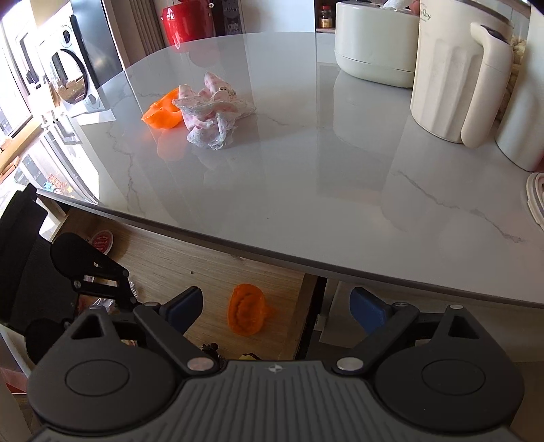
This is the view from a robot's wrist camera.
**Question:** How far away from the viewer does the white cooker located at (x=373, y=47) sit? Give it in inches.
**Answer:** 9.1

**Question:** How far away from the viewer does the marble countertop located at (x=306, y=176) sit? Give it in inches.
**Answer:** 7.2

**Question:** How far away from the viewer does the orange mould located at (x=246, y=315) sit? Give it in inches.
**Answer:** 11.5

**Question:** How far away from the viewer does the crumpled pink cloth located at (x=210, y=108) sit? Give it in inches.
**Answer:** 7.5

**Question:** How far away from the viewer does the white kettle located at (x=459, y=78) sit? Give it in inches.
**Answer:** 5.5

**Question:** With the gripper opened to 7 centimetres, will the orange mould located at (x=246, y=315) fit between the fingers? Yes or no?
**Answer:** Yes

